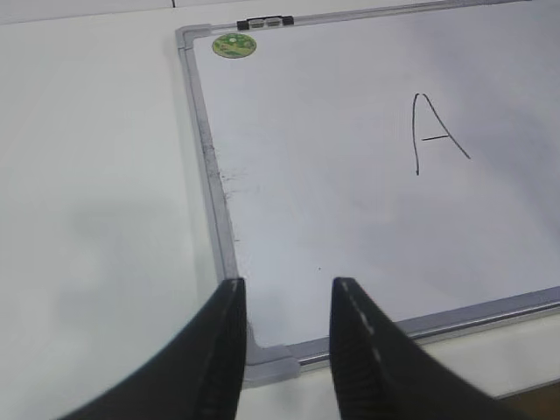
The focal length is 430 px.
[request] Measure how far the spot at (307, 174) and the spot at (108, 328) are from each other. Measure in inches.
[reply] 8.3 inches
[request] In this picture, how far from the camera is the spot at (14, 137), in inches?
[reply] 16.9 inches
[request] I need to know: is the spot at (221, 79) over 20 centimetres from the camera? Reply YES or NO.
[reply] YES
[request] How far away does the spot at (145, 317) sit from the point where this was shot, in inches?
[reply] 12.5 inches
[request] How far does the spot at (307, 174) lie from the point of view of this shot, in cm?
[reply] 40.4 centimetres
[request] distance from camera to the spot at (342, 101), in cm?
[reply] 46.9 centimetres
